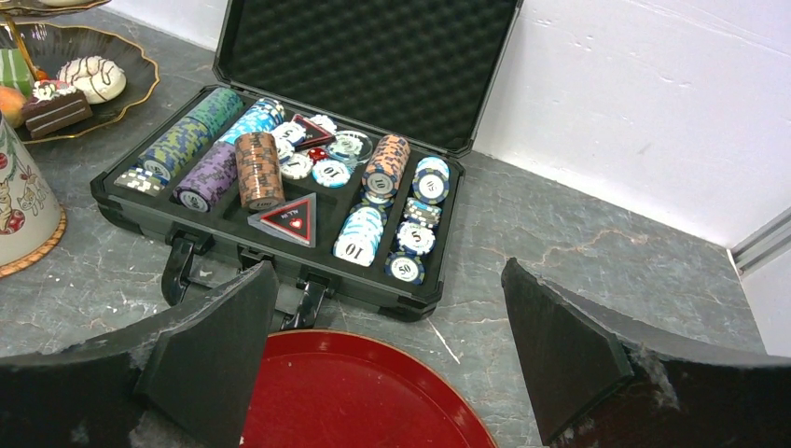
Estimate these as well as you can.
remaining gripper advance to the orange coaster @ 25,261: 113 millimeters
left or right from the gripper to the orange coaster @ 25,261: left
